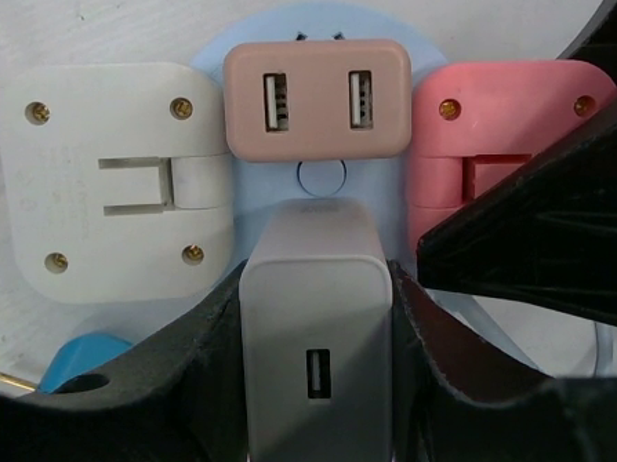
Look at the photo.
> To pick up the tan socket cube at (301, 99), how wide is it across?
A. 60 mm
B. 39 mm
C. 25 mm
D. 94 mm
C. 25 mm
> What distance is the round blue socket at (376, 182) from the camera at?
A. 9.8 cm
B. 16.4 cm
B. 16.4 cm
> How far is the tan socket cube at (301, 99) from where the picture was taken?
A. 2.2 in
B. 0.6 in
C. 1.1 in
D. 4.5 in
D. 4.5 in
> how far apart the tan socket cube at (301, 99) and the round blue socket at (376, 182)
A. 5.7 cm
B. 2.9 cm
A. 5.7 cm
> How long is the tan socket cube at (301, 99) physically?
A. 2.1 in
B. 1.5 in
B. 1.5 in
